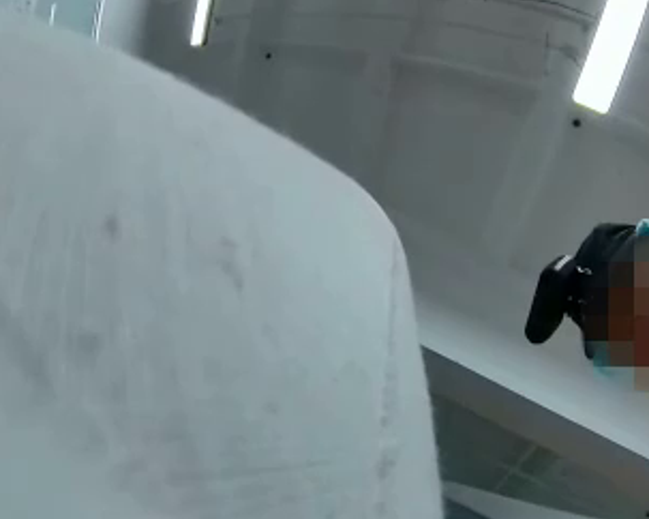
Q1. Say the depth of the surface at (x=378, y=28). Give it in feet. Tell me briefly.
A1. The z-distance from the camera to the surface at (x=378, y=28) is 8.4 ft.

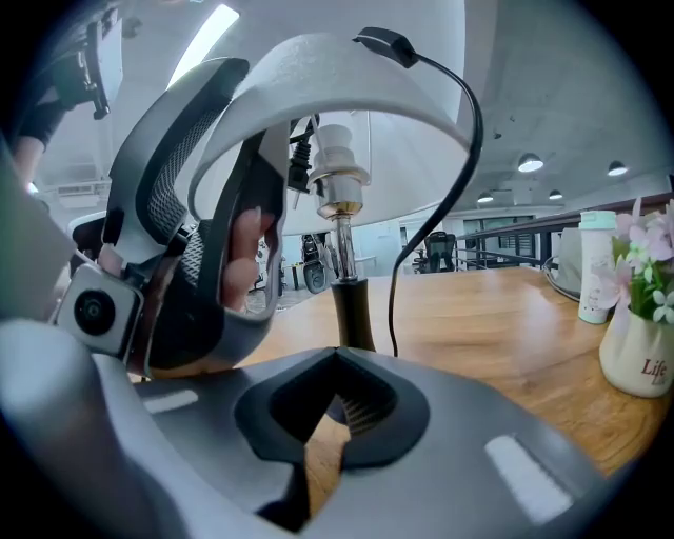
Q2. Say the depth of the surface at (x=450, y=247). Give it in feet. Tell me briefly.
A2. The z-distance from the camera to the surface at (x=450, y=247) is 7.2 ft.

